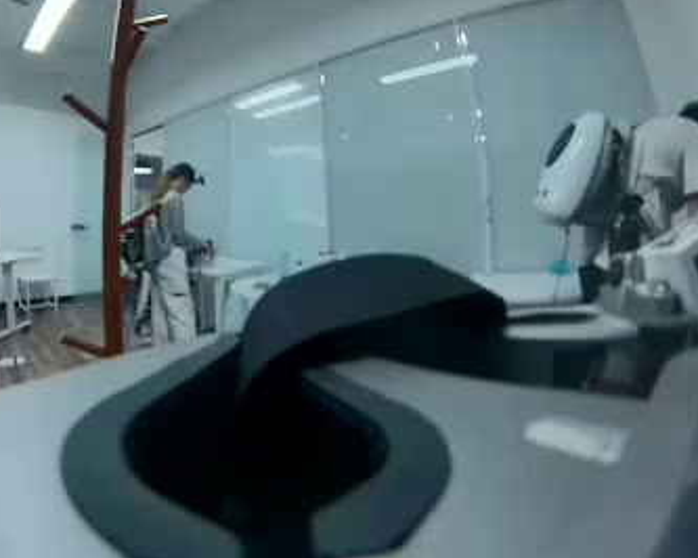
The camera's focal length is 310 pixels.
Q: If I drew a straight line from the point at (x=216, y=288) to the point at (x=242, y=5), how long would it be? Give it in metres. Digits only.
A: 3.07
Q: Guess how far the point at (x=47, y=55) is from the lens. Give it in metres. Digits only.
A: 2.20
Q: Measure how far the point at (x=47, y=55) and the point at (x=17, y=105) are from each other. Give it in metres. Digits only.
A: 0.90
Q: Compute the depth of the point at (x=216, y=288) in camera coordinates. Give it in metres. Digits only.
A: 2.28
